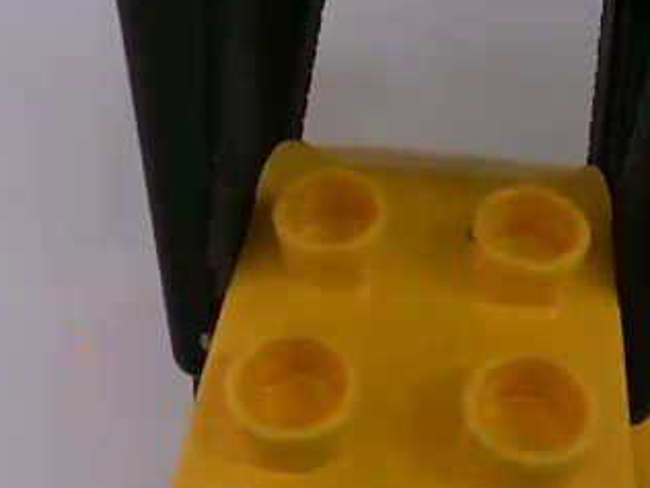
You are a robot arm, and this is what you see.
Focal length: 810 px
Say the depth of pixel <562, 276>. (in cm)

About 6.5 cm.

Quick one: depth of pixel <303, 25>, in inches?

It's roughly 3.7 in from the lens.

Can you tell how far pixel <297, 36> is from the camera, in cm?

The depth is 9.2 cm.

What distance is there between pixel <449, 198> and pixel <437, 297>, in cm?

Close to 1.1 cm.

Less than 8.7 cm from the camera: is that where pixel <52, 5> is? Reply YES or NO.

NO

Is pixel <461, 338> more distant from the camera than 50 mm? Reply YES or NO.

YES

